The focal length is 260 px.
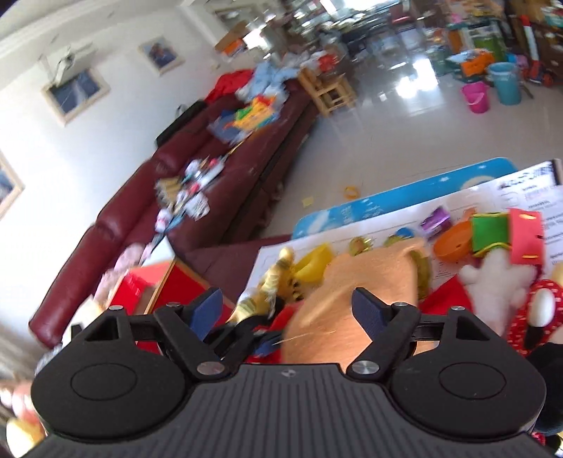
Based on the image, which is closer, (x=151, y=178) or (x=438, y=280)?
(x=438, y=280)

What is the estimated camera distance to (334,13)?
3773mm

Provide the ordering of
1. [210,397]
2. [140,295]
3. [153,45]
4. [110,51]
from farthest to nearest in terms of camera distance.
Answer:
[153,45] > [110,51] > [140,295] > [210,397]

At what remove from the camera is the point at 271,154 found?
5.930 ft

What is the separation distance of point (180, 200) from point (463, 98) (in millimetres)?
2129

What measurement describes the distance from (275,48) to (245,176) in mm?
3280

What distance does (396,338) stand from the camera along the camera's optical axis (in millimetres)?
68

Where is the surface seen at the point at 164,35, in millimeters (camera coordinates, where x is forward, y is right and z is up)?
(2095, -1403, 2170)

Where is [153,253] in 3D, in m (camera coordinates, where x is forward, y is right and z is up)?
(0.950, -0.545, -0.096)

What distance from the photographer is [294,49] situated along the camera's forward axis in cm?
353.1

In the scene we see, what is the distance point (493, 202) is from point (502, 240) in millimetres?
157

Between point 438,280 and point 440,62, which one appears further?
point 440,62

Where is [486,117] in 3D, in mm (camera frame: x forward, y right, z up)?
(1176, 1208, 692)

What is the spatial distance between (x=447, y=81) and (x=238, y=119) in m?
1.879

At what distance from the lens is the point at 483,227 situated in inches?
11.00

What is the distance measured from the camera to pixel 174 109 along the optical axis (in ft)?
7.110

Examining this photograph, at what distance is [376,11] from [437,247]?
5006 mm

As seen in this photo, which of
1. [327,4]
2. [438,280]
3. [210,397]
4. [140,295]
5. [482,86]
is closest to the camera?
[210,397]

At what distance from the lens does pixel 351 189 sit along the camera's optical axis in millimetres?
1452

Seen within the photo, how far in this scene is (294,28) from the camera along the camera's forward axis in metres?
3.864

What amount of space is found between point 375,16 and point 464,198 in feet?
15.605

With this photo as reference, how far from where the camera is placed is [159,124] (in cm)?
203.2
